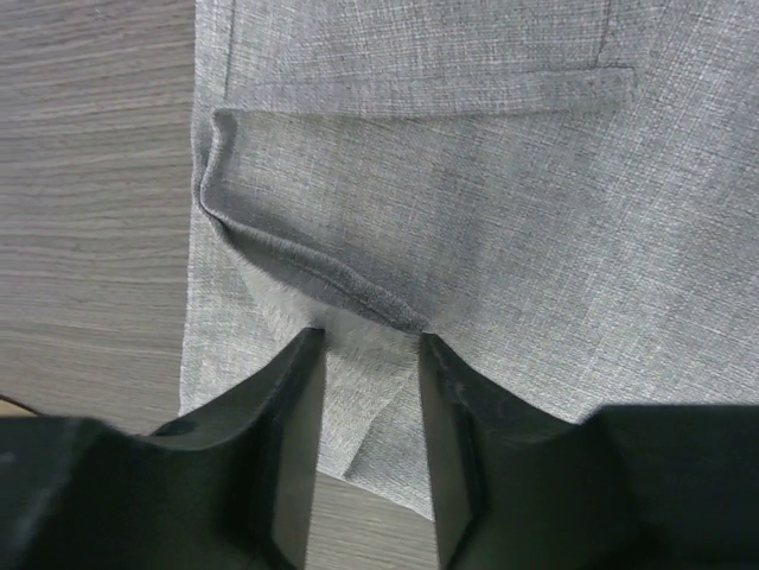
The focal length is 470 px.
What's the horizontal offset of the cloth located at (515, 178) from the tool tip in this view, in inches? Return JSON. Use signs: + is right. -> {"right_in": 1.7}
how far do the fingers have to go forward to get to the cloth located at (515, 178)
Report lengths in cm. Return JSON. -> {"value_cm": 2.9}
